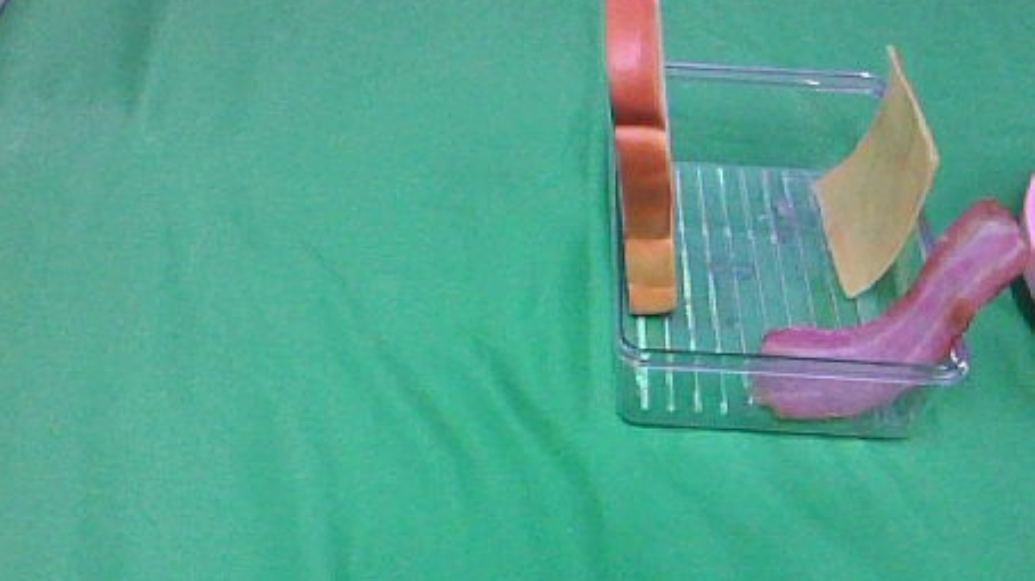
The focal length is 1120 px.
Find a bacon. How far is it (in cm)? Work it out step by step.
Position in the image: (983, 251)
Opposite edges: (768, 406), (1024, 244)
Size in the image = √((1024 − 768)² + (406 − 244)²) = 303 px
Real size ≈ 11.2 cm
Depth = focal length × real size ÷ size in the image = 1120 × 11.2 ÷ 303 = 41.4 cm
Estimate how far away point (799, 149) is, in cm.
57.5
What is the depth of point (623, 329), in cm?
46.3
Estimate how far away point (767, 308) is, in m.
0.51
